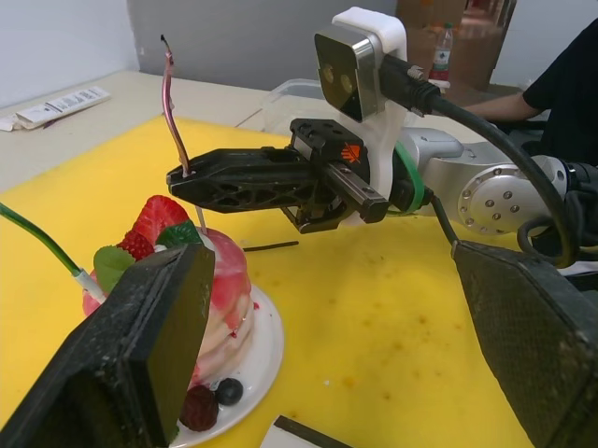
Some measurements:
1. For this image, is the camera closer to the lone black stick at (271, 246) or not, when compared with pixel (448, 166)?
No
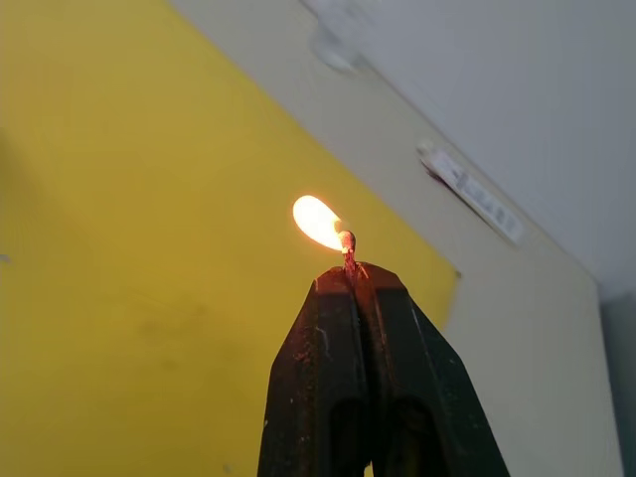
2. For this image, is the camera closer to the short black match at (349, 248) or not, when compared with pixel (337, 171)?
Yes
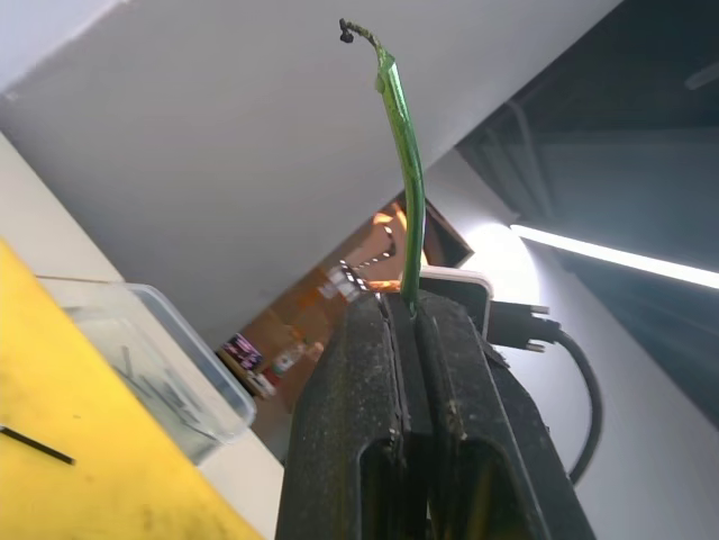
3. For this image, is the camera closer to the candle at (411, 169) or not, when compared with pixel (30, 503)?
Yes
